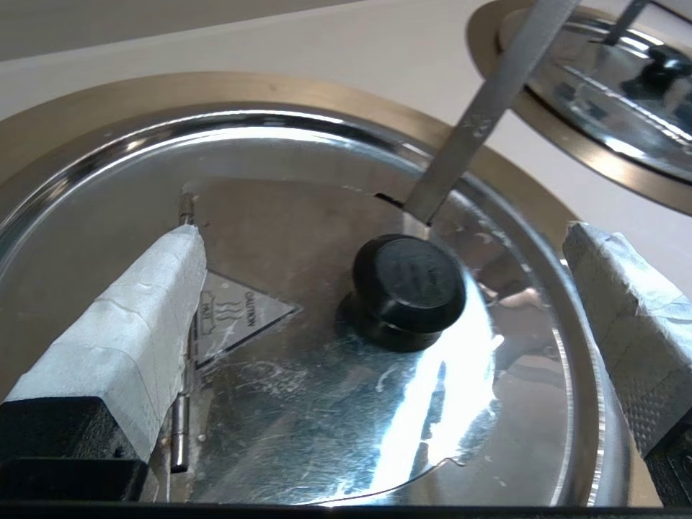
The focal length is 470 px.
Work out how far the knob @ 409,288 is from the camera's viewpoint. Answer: I'd estimate 17.5cm.
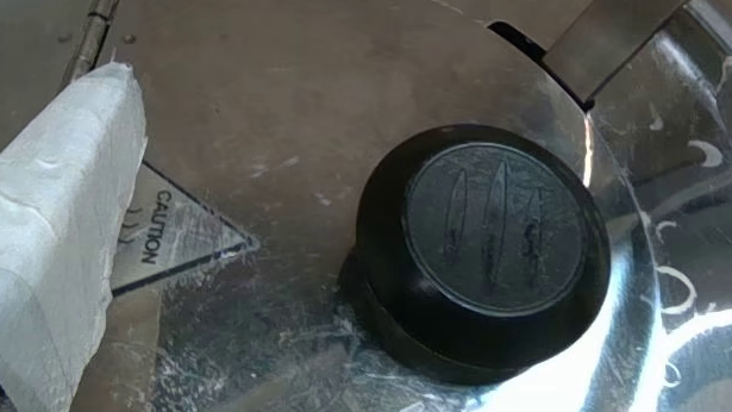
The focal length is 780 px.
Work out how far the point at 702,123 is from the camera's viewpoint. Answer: I'd estimate 18.8cm.
